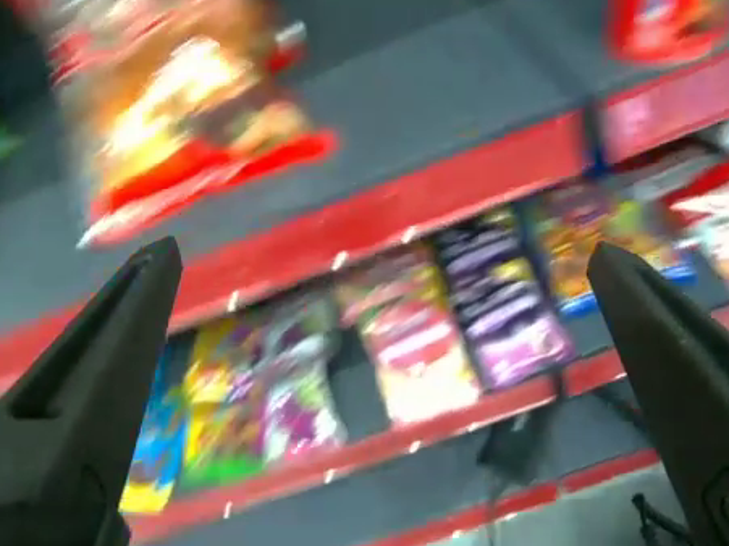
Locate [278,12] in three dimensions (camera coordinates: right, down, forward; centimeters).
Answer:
(-8.1, -24.6, 49.9)

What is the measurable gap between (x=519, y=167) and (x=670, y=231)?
472mm

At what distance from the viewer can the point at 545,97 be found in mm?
339

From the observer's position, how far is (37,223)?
40.9 centimetres

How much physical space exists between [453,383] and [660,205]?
0.367 metres

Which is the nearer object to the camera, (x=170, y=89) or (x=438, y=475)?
(x=170, y=89)

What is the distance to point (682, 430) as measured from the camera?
9.5 cm

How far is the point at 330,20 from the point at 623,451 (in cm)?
88.4

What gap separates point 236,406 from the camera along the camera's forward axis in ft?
2.356

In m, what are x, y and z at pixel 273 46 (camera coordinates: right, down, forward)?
(-0.075, -0.189, 0.440)

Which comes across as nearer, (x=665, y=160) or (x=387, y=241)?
(x=387, y=241)

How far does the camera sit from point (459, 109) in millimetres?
354

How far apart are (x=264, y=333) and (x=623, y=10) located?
0.604 m

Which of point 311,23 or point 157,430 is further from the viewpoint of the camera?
point 157,430

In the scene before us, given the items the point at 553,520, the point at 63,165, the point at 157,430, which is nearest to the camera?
the point at 63,165

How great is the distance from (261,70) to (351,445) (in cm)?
47.8

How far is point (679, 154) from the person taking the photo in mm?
761

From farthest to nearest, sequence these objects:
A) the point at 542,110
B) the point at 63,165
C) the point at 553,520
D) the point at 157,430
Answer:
the point at 553,520 > the point at 157,430 > the point at 63,165 > the point at 542,110

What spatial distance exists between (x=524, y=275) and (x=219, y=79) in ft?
1.658

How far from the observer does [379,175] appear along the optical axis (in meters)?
0.337

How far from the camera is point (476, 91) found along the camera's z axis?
0.361 m

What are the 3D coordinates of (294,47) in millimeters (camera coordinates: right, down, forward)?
(-59, -193, 453)

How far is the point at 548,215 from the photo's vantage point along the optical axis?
736 millimetres
